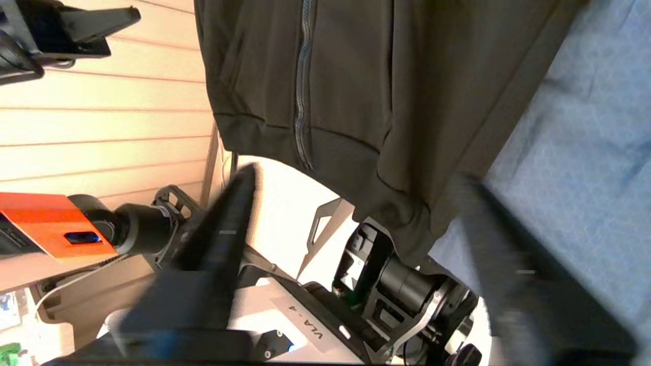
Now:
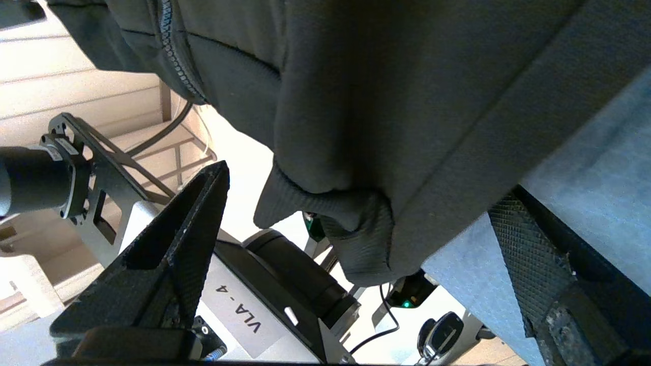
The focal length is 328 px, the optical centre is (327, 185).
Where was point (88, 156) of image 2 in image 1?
[186, 215]
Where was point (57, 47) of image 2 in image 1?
[134, 146]
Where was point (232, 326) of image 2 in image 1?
[303, 331]
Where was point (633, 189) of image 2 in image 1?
[530, 181]
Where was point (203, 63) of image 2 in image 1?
[317, 142]
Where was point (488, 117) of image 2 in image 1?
[468, 151]
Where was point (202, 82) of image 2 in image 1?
[311, 154]
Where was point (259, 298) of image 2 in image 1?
[318, 319]
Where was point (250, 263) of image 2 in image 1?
[309, 296]
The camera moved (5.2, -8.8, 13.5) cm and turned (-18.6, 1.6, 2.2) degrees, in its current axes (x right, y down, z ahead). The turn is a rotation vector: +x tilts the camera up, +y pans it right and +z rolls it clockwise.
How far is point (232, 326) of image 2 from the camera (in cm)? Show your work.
Match in image 1: (303, 331)
Lens distortion: small
With the camera's turn undone = (303, 331) rotated by (18.6, -1.6, -2.2) degrees = (299, 217)
Parallax in y = 217 - 326 = -109 px
Pixels from centre = 217 - 185 = 32 px
Depth = (focal length · move down - pixels from centre · move ahead) / parallax = (328 · (-8.8) - 32 · 13.5) / (-109) = (-2886.4 - 432) / (-109) = -3318.4 / (-109) = 30.4 cm
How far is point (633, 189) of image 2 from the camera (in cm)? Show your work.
Match in image 1: (530, 181)
Lens distortion: small
With the camera's turn undone = (530, 181) rotated by (18.6, -1.6, -2.2) degrees = (527, 63)
Parallax in y = 63 - 189 = -126 px
Pixels from centre = 63 - 185 = -122 px
Depth = (focal length · move down - pixels from centre · move ahead) / parallax = (328 · (-8.8) - (-122) · 13.5) / (-126) = (-2886.4 - (-1647)) / (-126) = -1239.4 / (-126) = 9.8 cm
